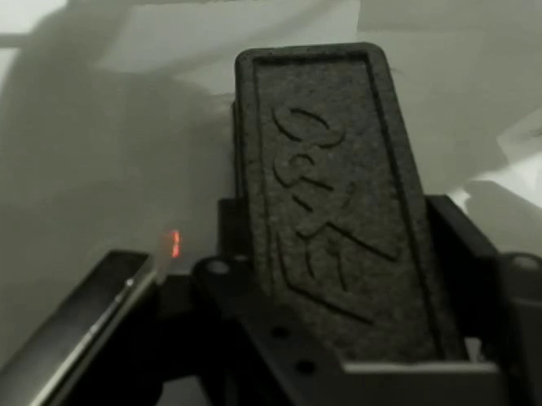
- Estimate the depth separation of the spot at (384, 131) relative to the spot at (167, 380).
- Around 5.2 cm.
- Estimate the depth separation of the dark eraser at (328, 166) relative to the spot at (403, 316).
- Around 2.3 cm.
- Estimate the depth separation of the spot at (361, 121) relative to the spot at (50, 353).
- Around 8.1 cm.
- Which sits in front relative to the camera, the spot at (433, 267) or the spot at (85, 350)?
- The spot at (85, 350).
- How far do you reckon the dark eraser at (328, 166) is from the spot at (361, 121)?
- Around 2.0 cm.
